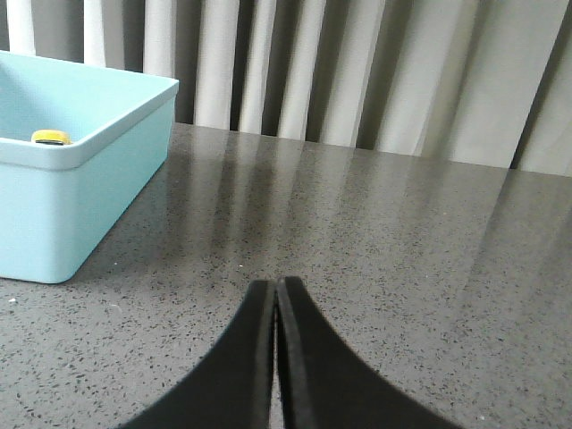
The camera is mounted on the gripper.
Q: Which is the more distant of the yellow beetle @ (x=50, y=136) and the point at (x=317, y=71)? Tell me briefly.
A: Farther: the point at (x=317, y=71)
Q: Tell me whether the blue box @ (x=81, y=191) is closer to the camera than the point at (x=83, y=95). Answer yes or no.
A: Yes
Q: quick q: the point at (x=332, y=287) under 74 cm from the cam? Answer yes or no.
A: Yes
Q: Roughly how much farther back than the point at (x=122, y=243) is the point at (x=397, y=46), in centimeters? Round it. Answer in a sentence.
A: The point at (x=397, y=46) is farther by 37 cm.
